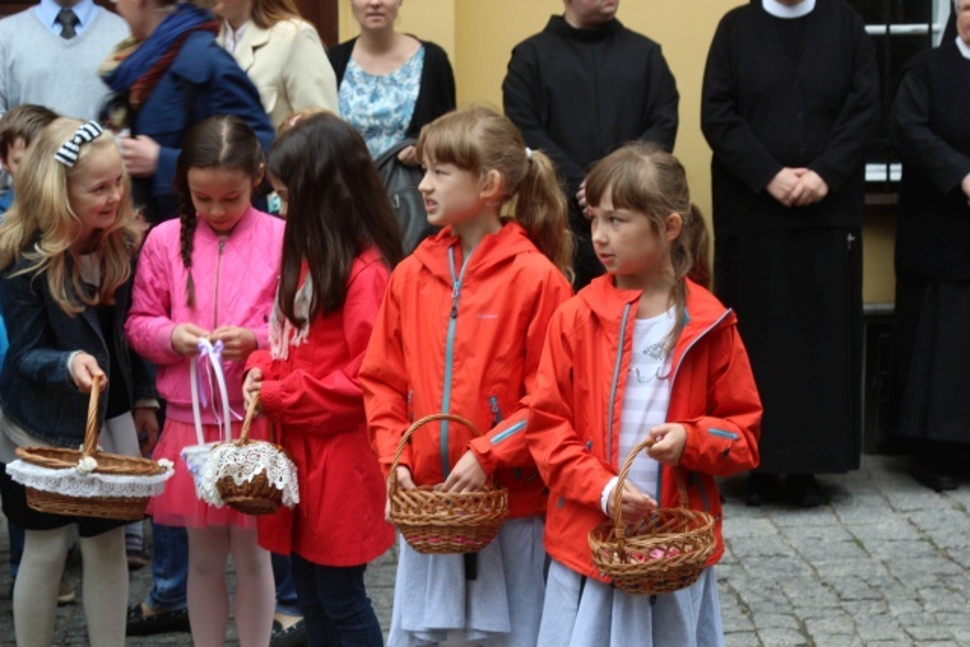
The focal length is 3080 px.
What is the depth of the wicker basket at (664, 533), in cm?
690.1
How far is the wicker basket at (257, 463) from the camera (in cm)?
815.8
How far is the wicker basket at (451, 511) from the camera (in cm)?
744.2
